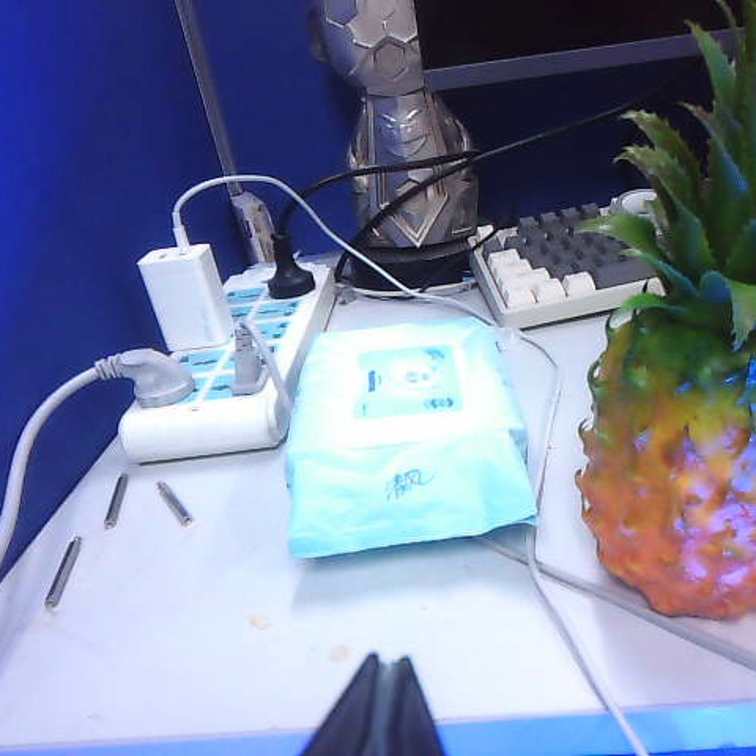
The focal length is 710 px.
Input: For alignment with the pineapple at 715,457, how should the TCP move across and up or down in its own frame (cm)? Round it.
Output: right: 9 cm / down: 6 cm
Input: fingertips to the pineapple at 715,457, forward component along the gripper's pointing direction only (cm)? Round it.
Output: 13 cm
